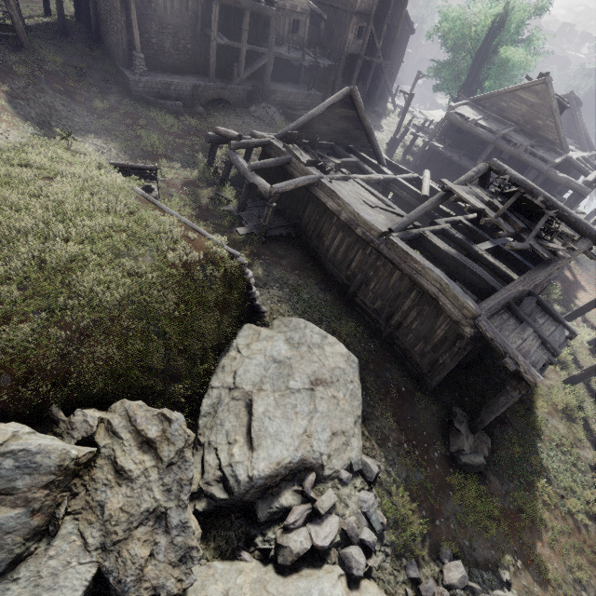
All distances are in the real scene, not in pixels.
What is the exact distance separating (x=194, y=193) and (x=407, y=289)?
39.5ft

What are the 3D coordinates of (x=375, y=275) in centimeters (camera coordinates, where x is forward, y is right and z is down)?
(1262, 329, -97)

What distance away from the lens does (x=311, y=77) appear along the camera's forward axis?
26.5 metres

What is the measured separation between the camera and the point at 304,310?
12.7 metres

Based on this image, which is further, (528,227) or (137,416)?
(528,227)

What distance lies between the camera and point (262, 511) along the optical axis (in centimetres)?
731

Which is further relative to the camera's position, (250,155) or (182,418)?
(250,155)

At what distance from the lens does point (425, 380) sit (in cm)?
1166

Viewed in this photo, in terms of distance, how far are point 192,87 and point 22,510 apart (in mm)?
24591

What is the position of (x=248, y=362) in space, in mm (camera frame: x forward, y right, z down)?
(9383, -1569, 2038)

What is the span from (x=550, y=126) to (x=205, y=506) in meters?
30.6

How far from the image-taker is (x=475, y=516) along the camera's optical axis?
8.78 metres

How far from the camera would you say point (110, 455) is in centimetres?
595

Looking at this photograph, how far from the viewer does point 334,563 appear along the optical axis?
7.09 meters

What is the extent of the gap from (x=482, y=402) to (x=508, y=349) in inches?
163

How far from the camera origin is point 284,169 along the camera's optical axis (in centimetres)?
1572

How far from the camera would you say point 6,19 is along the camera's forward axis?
19.9 metres

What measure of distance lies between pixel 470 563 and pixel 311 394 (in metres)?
6.32

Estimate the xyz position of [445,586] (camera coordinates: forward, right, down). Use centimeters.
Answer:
(751, 372, 726)

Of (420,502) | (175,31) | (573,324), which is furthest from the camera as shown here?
(175,31)

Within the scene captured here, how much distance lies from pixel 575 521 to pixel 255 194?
19.7 meters

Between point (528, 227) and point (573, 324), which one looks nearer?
point (528, 227)

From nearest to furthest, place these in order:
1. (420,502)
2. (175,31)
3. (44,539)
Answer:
1. (44,539)
2. (420,502)
3. (175,31)
